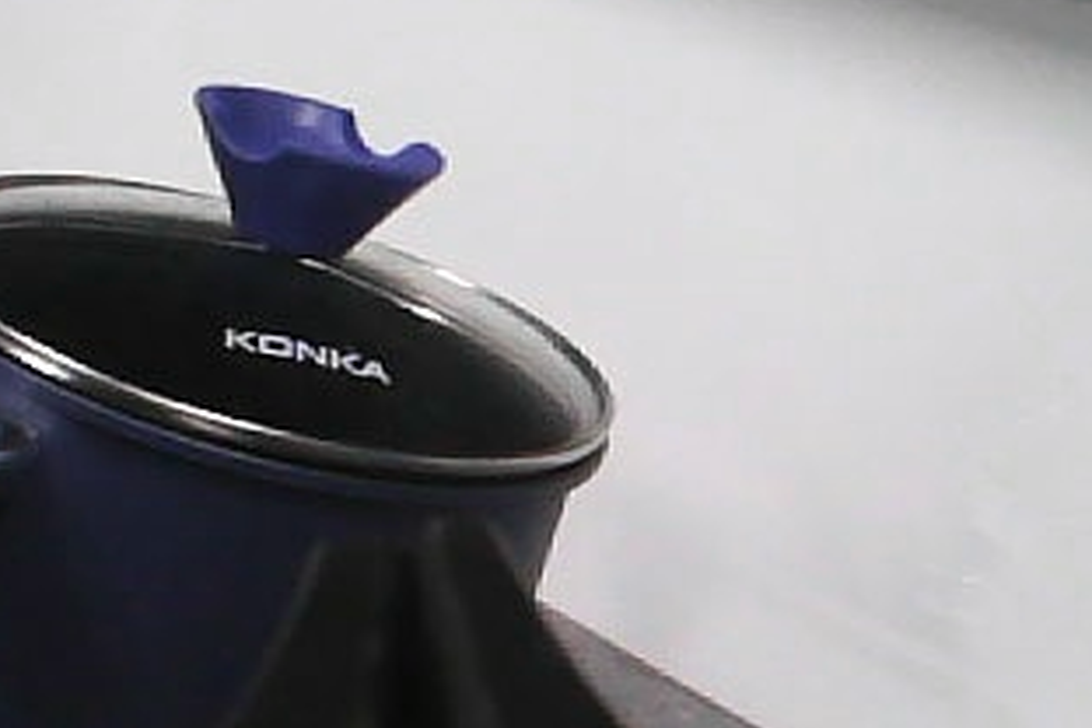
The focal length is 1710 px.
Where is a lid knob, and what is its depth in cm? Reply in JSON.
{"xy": [309, 169], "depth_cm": 35.4}
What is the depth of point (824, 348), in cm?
60.6
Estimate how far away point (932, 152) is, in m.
0.581
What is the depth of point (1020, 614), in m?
0.571
